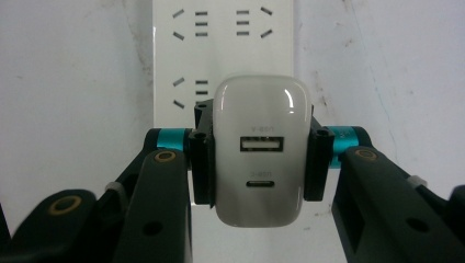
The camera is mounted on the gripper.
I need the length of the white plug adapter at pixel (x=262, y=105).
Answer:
60 millimeters
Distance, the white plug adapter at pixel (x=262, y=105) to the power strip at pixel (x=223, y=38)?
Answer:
76 millimeters
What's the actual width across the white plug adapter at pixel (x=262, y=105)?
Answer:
34 millimeters
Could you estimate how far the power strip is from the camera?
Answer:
145 millimeters
